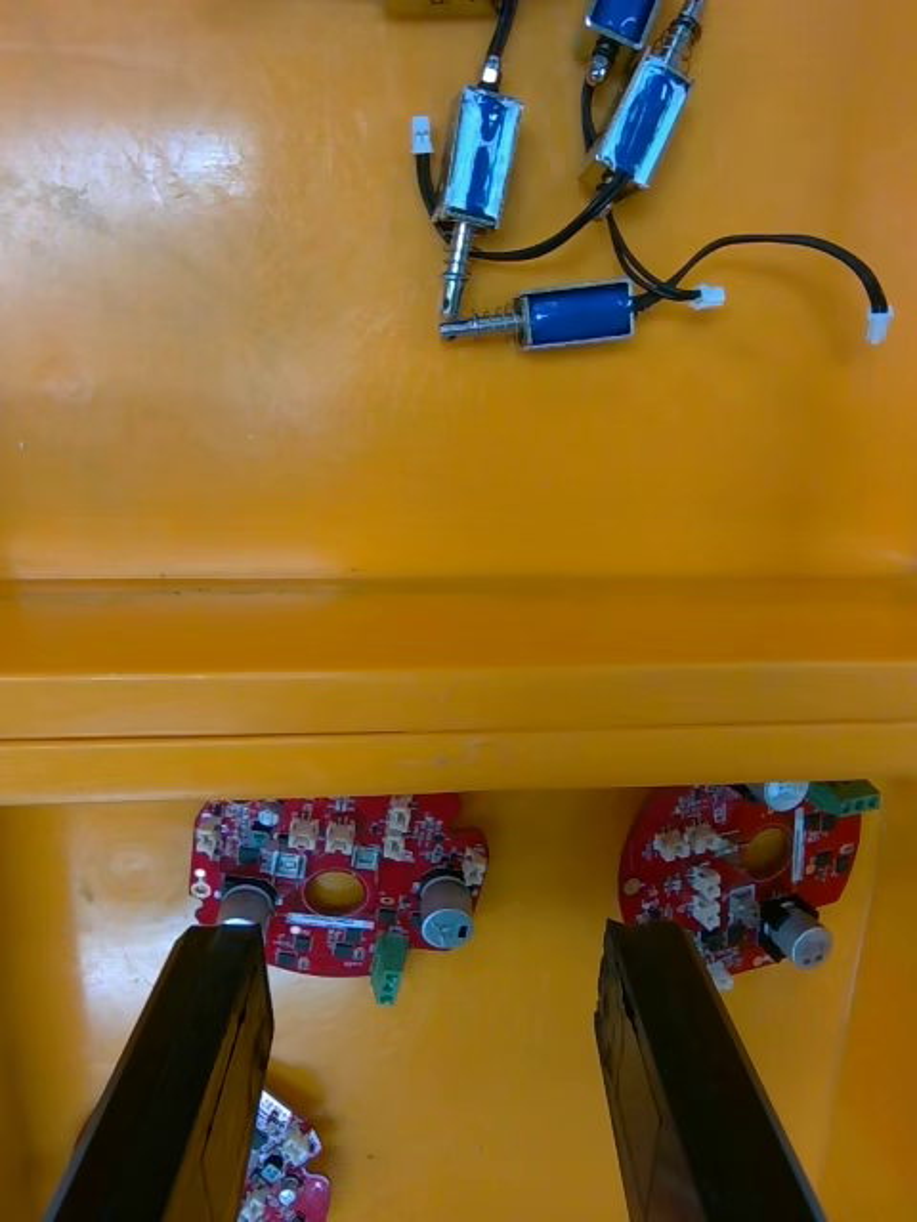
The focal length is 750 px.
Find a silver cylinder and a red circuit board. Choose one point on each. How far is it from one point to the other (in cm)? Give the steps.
Silver cylinder: pixel (444, 909), depth ~ 22.5 cm
Red circuit board: pixel (820, 860), depth ~ 25.5 cm
Gap in the image plane ~ 12.9 cm
Depth gap = 25.5 - 22.5 = 3.0 cm
Total distance = sqrt(gap in the image plane**2 + depth gap**2) = sqrt(12.9**2 + 3.0**2) = 13.2 cm
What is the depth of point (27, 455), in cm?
20.7
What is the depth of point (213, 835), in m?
0.227
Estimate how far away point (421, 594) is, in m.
0.214
